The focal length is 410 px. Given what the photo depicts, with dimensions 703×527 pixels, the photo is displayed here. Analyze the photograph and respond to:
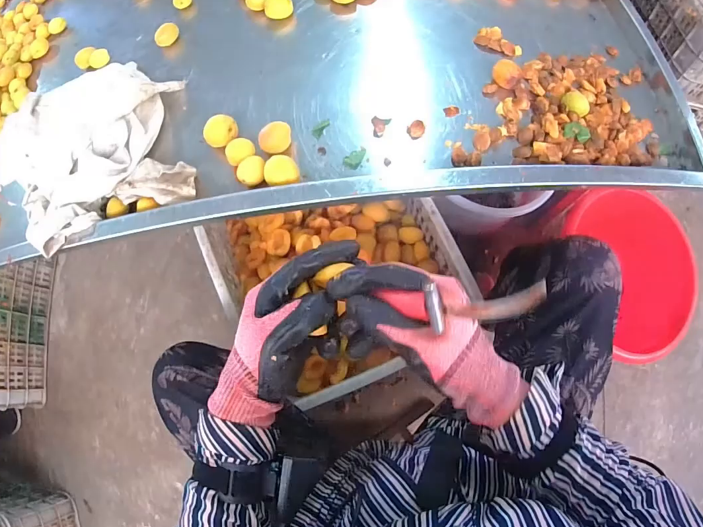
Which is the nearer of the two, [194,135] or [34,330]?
[194,135]

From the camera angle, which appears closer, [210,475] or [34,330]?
[210,475]

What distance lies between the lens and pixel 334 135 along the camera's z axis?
516 millimetres

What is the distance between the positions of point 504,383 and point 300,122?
1.358 feet

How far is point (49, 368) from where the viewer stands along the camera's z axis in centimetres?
87.0

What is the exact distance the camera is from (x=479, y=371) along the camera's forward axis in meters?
0.270

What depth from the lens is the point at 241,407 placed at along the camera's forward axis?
0.954ft

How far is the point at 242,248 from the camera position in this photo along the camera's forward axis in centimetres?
78.3

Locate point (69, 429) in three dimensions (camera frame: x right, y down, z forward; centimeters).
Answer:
(-76.3, 42.7, 83.4)

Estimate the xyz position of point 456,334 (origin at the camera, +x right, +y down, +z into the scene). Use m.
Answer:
(0.073, 0.048, 0.271)

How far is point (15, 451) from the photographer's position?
0.823 m

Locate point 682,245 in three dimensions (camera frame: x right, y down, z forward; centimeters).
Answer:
(61.3, -5.1, 56.9)

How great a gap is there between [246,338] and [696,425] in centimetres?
117.7

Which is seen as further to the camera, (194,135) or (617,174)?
(194,135)

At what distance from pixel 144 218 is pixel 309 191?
0.689 feet

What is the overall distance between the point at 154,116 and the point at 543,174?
0.534 m

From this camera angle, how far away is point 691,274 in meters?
0.557

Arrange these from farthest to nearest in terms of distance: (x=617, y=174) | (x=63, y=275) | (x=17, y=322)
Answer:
(x=63, y=275), (x=17, y=322), (x=617, y=174)

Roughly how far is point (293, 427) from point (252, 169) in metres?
0.325

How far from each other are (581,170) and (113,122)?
61.6cm

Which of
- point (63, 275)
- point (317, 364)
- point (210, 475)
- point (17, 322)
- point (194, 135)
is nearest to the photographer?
point (210, 475)

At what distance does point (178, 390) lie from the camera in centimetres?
44.7

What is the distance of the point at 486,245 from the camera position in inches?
31.59
